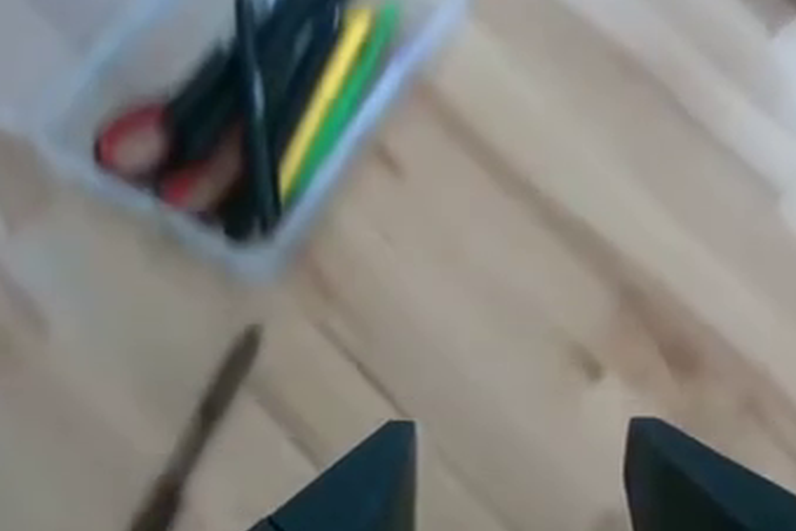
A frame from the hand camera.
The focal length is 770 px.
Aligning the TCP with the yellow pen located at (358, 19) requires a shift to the left.
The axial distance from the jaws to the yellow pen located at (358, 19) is 341 millimeters.
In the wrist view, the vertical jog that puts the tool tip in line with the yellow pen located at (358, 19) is 69 millimeters up.
